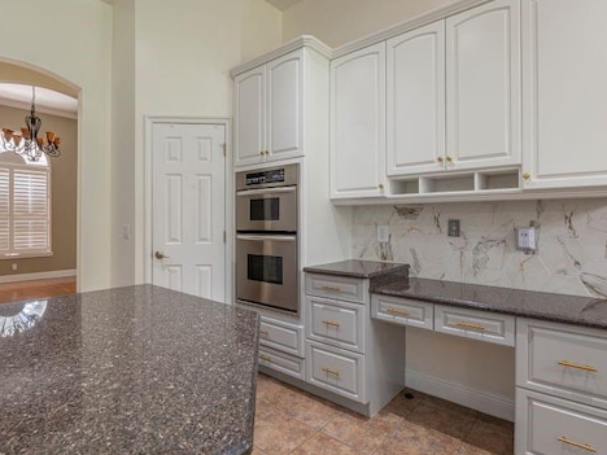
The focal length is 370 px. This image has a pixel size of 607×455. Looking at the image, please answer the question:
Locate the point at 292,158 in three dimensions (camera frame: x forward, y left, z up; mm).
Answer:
(2712, 84, 508)

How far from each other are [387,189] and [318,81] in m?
0.98

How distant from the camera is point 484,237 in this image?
2.45 metres

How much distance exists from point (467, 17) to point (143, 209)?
276 centimetres

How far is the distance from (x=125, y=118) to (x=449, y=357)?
3305 mm

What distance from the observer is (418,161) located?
238 cm

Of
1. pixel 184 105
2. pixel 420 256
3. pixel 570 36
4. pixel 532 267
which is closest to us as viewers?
pixel 570 36

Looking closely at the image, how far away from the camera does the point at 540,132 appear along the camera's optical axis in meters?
1.95

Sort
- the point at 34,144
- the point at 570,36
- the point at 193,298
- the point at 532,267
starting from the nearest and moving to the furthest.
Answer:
1. the point at 193,298
2. the point at 570,36
3. the point at 532,267
4. the point at 34,144

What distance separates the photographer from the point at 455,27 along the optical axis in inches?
86.9

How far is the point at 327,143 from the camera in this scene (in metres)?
2.84

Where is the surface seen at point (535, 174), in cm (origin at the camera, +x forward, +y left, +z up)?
(197, -121, 28)

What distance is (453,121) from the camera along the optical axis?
2.23m

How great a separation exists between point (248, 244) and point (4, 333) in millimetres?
2029

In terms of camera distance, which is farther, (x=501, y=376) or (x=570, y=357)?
(x=501, y=376)

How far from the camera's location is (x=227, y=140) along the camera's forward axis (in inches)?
128

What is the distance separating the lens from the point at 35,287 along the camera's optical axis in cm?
647

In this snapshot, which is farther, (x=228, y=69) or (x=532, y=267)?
(x=228, y=69)

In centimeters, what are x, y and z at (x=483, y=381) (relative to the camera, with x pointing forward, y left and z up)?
(253, -120, -103)

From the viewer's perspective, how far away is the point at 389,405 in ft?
8.58

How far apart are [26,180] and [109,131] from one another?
4978mm

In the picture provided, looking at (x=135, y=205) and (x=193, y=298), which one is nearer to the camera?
(x=193, y=298)

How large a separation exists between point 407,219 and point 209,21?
2449 mm
